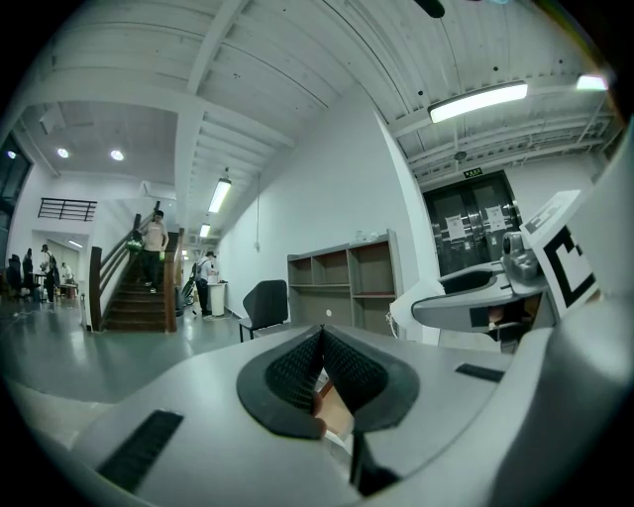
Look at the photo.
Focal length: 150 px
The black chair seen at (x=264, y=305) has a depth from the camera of one hundred eighteen centimetres.
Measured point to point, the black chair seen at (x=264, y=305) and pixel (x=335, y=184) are one hundred fourteen centimetres apart.
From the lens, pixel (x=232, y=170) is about two hundred nine centimetres away.
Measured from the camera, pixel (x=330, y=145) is one hundred seventeen centimetres away.
